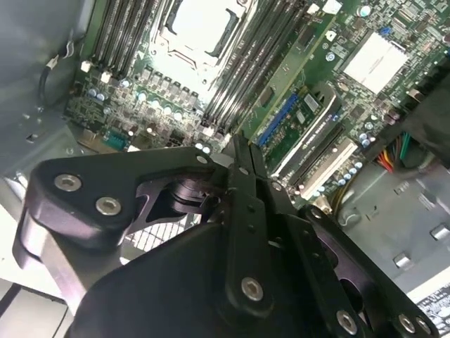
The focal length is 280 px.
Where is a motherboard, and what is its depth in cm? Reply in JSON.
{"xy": [310, 77], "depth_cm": 27.7}
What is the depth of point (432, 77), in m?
0.263
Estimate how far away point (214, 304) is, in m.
0.065
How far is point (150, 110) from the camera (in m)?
0.302
